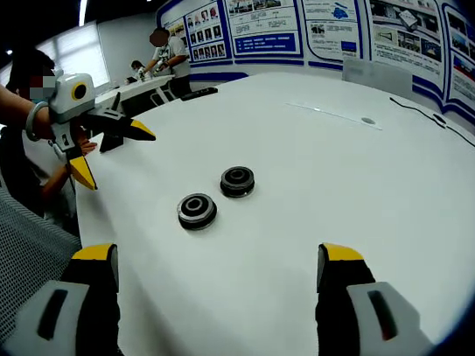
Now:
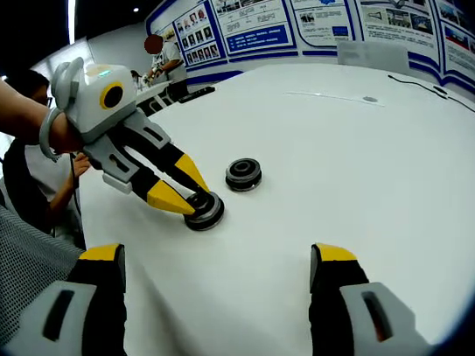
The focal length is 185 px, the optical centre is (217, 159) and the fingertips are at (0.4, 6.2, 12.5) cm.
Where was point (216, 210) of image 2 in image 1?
[210, 212]
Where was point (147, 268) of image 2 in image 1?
[139, 266]
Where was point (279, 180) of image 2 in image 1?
[271, 190]
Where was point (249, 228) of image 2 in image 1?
[239, 233]
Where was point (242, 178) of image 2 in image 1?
[236, 185]
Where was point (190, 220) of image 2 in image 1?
[183, 220]
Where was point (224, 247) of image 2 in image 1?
[216, 250]
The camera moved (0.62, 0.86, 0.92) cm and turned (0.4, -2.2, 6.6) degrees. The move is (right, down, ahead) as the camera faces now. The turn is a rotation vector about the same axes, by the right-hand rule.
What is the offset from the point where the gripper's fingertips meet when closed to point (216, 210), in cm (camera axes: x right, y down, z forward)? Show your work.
Match in image 1: (210, 212)
Lens distortion: small
Without the rotation = (210, 212) rotated by (-0.4, 2.2, -6.6) degrees = (223, 213)
Disparity in x = 223 - 216 = 7 px, too small to triangulate
Depth ≈ 17.8 cm
Right of the camera = (x - centre x) · depth / focal length = (216 - 217) · 17.8 / 185 = -0.1 cm
Down from the camera = (y - centre y) · depth / focal length = (210 - 159) · 17.8 / 185 = 4.9 cm
From the fingertips = (right, down, depth) - fingertips = (-0.1, 4.9, 17.8) - (0.4, 6.2, 12.5) = (-0.5, -1.3, 5.3) cm
If I closed now, would that point be between the fingertips? no
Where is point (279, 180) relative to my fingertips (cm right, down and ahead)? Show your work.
Match in image 1: (271, 190)
Lens distortion: small
Without the rotation = (271, 190) rotated by (-0.4, 2.2, -6.6) degrees = (282, 185)
Disparity in y = 185 - 180 = 5 px, too small to triangulate
Depth ≈ 21.0 cm
Right of the camera ≈ 7.3 cm
Down from the camera ≈ 2.5 cm
From the fingertips = (right, down, depth) - fingertips = (7.3, 2.5, 21.0) - (0.4, 6.2, 12.5) = (6.9, -3.7, 8.5) cm
If I closed now, would that point be between the fingertips? no
